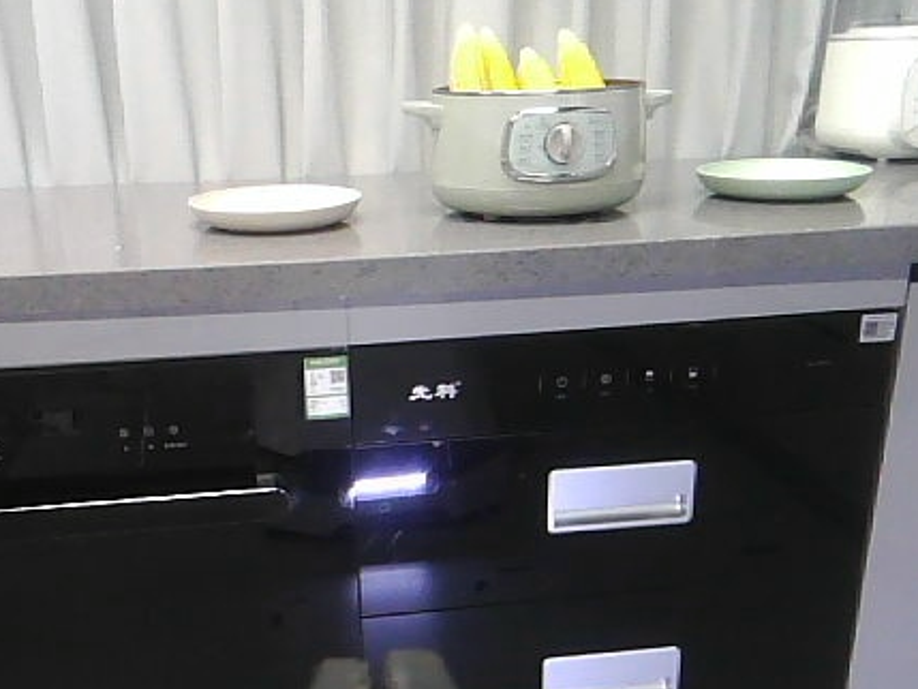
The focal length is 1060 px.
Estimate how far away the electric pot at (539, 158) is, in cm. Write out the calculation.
True size ≈ 12.3 cm
Opposite edges: (536, 92), (542, 214)
Size in pixels = sqrt((542 - 536)^2 + (214 - 92)^2) = 122 px
Distance from the camera = focal length * true size / size in pixels = 1060 * 12.3 / 122 = 106.9 cm
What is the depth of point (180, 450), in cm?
108.0
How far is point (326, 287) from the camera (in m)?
1.028
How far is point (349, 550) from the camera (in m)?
1.149
